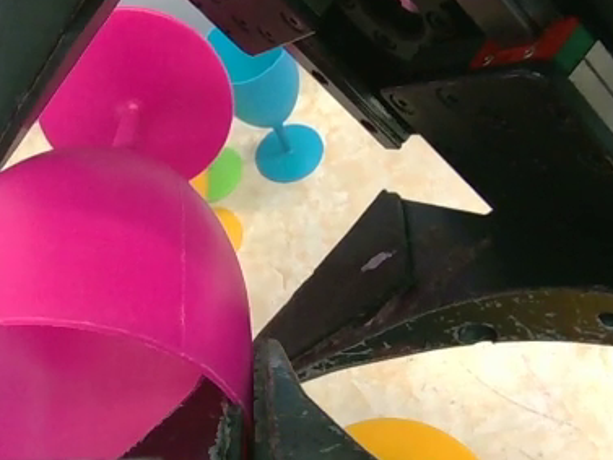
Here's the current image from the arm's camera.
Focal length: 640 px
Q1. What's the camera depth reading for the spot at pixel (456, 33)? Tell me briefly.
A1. Estimated at 12.6 cm.

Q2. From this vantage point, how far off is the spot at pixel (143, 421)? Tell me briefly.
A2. 15.5 cm.

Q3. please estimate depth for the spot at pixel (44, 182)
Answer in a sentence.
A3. It's 12.2 cm away.

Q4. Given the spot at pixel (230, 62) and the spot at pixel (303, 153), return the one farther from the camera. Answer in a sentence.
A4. The spot at pixel (303, 153) is the farther one.

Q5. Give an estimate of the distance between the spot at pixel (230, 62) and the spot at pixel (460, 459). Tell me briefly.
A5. Looks like 47.1 cm.

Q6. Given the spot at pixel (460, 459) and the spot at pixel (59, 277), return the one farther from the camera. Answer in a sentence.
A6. The more distant is the spot at pixel (460, 459).

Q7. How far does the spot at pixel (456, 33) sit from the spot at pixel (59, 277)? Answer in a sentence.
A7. The distance is about 8.5 cm.

